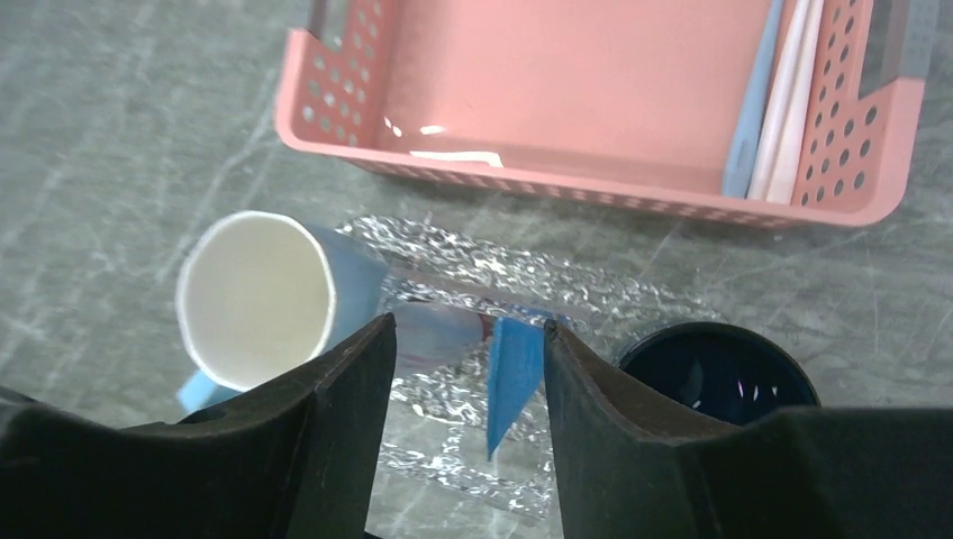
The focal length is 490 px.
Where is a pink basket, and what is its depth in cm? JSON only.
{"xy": [562, 67], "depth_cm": 31.2}
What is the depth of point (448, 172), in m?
0.25
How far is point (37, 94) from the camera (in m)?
0.40
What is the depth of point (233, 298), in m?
0.24
